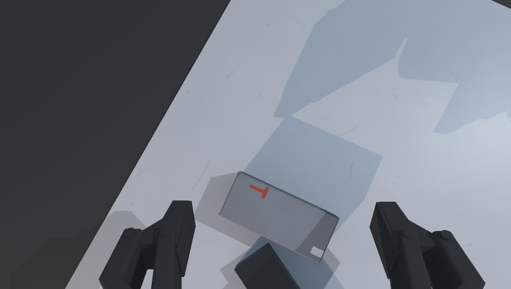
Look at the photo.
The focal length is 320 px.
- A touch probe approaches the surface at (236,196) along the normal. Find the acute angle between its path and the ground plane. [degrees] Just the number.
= 90
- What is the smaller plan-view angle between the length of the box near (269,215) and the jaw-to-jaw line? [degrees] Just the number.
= 25
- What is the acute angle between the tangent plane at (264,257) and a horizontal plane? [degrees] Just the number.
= 0
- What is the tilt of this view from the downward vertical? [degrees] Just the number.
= 7
